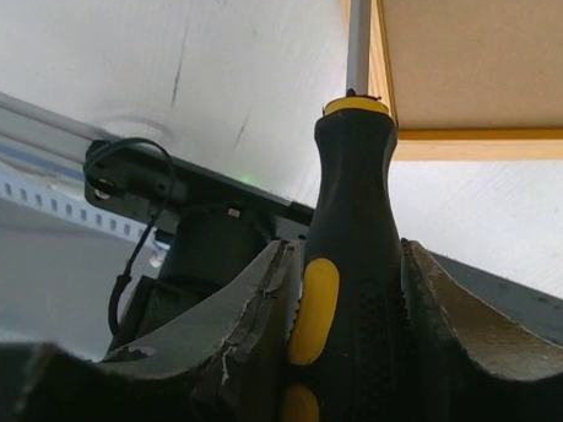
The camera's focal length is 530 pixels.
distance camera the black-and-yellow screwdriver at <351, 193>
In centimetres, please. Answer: 12.6 cm
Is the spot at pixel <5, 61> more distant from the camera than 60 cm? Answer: no
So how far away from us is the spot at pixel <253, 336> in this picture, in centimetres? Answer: 8.8 cm
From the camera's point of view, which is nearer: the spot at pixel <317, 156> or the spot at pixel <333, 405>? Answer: the spot at pixel <333, 405>
